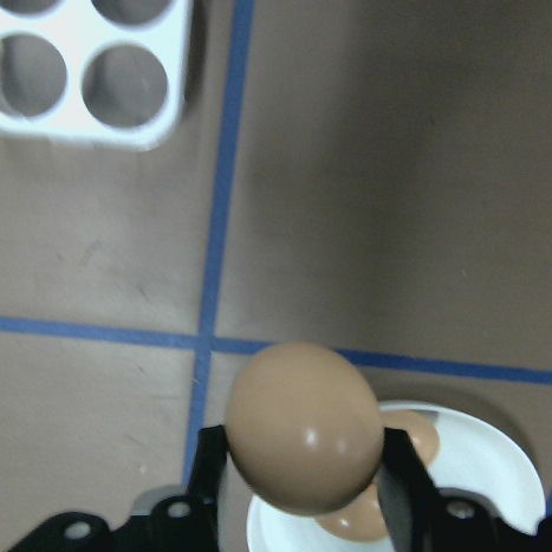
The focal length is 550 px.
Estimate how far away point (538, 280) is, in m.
0.307
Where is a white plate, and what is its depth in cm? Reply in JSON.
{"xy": [478, 460], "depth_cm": 34.0}
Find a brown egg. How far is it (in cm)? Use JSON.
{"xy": [302, 416], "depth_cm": 12.5}
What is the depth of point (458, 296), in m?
0.311
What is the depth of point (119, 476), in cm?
35.6
